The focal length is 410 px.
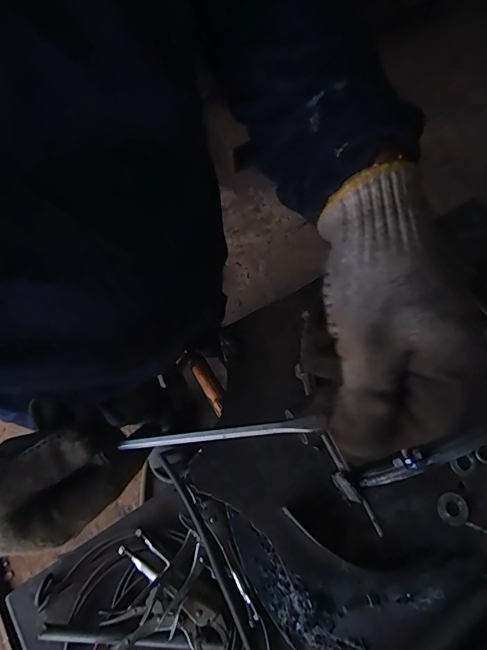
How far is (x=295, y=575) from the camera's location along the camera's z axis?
0.337 meters

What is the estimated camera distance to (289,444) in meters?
0.372

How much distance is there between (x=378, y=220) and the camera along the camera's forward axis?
197 millimetres

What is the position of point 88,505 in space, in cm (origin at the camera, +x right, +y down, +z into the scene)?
(-10.1, 11.7, 26.5)

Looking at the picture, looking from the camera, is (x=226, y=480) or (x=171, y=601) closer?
(x=226, y=480)

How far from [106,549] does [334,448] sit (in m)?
0.436

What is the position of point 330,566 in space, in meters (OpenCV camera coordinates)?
(0.072, 0.199, 0.341)

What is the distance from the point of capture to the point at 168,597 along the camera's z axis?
57.0 centimetres

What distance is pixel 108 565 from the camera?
0.599m

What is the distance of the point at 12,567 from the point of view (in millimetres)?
1038

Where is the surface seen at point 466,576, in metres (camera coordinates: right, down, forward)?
(0.183, 0.206, 0.340)

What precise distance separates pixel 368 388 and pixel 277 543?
0.210 metres

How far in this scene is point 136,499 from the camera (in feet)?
3.663

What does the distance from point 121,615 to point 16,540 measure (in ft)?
1.362

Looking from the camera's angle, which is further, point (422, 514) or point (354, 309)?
point (422, 514)

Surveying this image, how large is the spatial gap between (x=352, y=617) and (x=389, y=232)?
1.013 feet

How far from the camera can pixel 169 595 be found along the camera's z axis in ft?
1.872

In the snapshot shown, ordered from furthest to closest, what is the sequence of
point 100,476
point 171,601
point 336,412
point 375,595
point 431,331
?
1. point 171,601
2. point 375,595
3. point 100,476
4. point 336,412
5. point 431,331

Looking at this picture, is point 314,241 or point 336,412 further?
point 314,241

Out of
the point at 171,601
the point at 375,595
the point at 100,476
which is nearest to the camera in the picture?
the point at 100,476

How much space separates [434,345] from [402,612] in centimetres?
27.0

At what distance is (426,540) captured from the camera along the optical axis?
1.151 feet

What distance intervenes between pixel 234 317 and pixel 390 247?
1.116 meters
